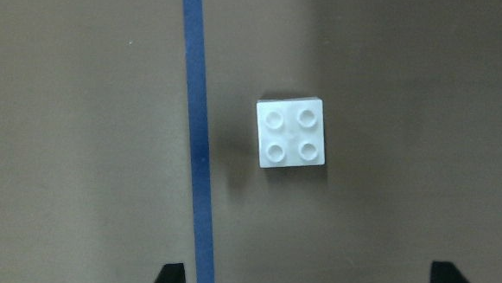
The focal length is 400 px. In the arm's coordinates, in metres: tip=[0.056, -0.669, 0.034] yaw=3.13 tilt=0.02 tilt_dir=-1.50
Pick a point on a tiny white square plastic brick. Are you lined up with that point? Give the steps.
Tiny white square plastic brick: at (290, 126)
Going straight down, the gripper lands at: (303, 231)
Error right in the picture ~ -0.007 m
Error up in the picture ~ 0.053 m
Picture right, in the arm's axes = (cos(yaw), sin(yaw)) = (cos(3.13), sin(3.13)) = (-1.000, 0.012)
Picture up, in the arm's axes = (-sin(yaw), cos(yaw)) = (-0.012, -1.000)
Move = error right * picture right + error up * picture up = -0.007 * (-1.000, 0.012) + 0.053 * (-0.012, -1.000) = (0.006, -0.053) m
Goal = tip + move = (0.056, -0.669) + (0.006, -0.053) = (0.062, -0.722) m
Length of the move = sqrt(0.006**2 + (-0.053)**2) = 0.053 m
Lined up (within 0.02 m)? 0.053 >= 0.02, so no
